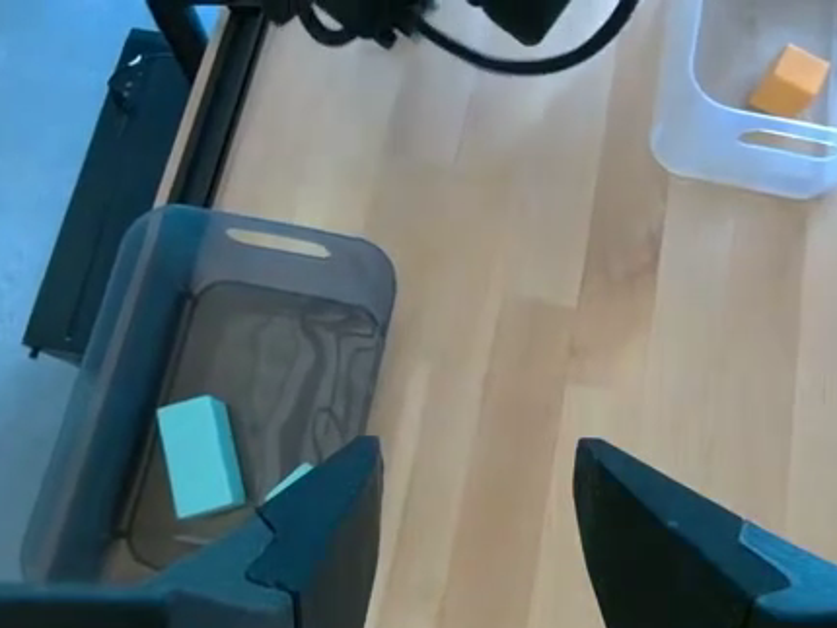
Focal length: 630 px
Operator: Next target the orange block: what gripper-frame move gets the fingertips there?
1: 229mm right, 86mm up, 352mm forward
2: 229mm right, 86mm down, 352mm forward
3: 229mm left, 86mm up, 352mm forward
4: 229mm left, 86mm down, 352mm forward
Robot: 1
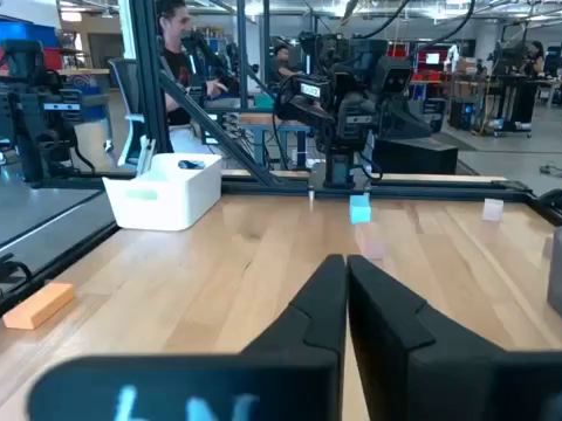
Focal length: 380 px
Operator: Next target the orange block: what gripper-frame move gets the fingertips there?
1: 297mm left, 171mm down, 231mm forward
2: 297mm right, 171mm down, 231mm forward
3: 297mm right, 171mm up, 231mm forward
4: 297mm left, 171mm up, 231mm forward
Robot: 1
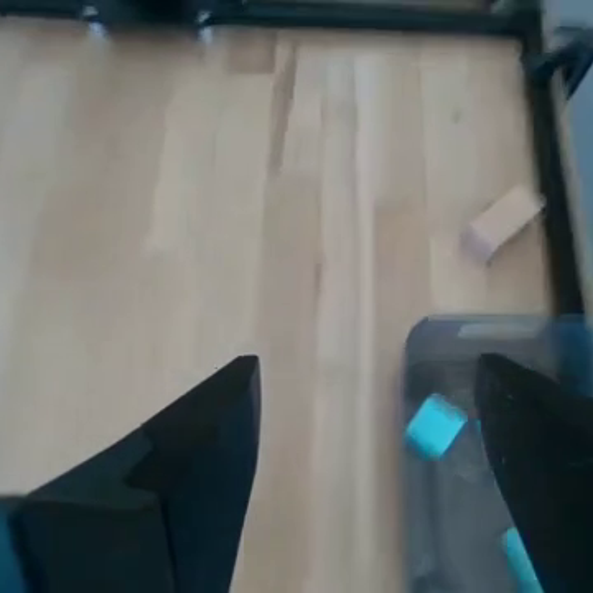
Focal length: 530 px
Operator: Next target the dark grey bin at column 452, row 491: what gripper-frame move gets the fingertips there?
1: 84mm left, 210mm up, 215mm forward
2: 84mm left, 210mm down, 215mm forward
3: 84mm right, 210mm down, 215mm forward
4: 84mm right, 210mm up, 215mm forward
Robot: 3
